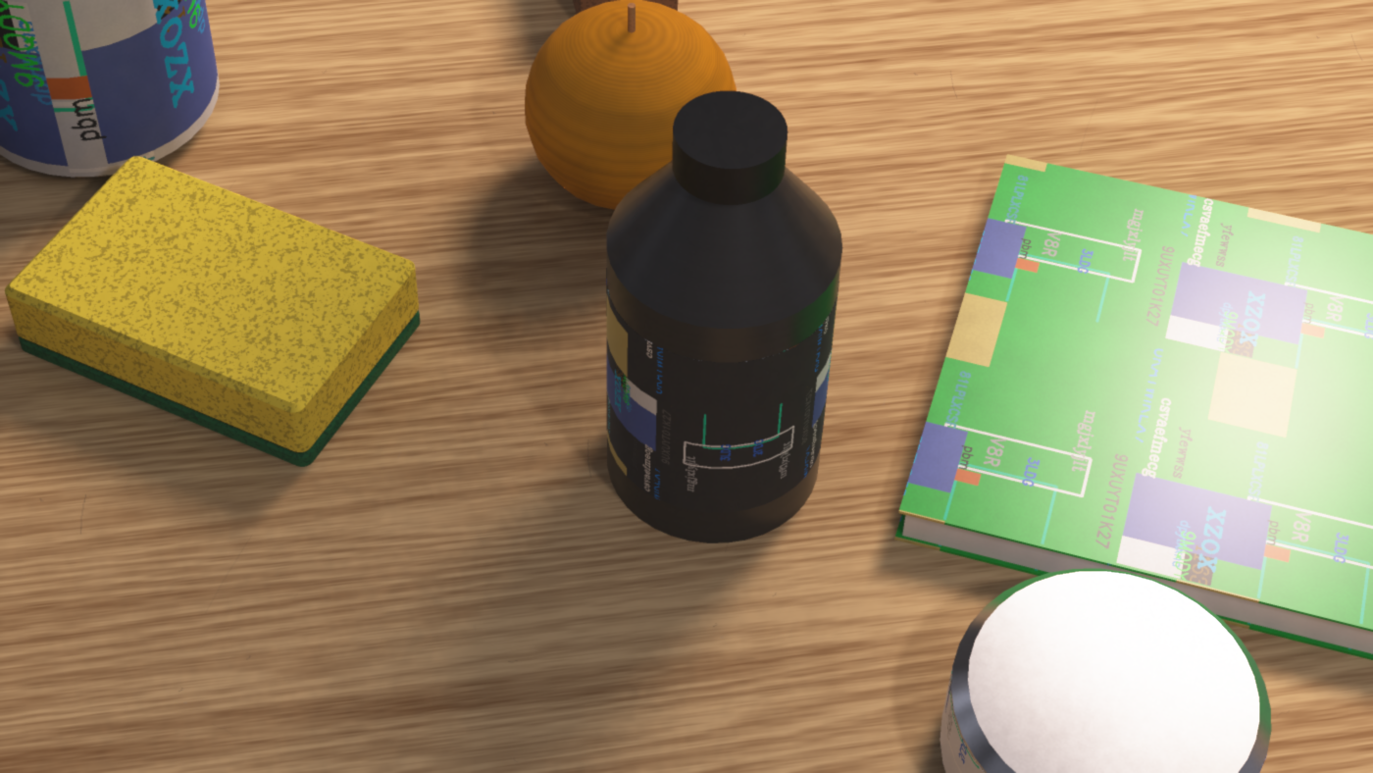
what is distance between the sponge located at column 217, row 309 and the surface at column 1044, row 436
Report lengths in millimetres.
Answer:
Around 255 mm.
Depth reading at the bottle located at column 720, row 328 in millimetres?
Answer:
That's 595 mm.
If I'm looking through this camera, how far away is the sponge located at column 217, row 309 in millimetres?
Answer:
Its depth is about 684 mm.
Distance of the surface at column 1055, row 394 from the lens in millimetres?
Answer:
It's 689 mm away.
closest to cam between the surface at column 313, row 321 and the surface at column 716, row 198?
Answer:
the surface at column 716, row 198
